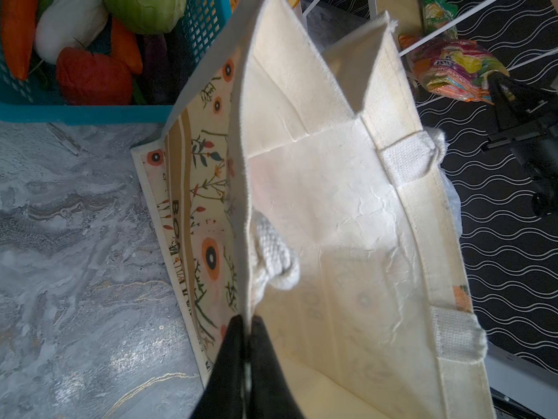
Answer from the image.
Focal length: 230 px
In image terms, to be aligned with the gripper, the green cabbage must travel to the right.
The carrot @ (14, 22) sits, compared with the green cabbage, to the left in the photo.
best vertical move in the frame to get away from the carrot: down
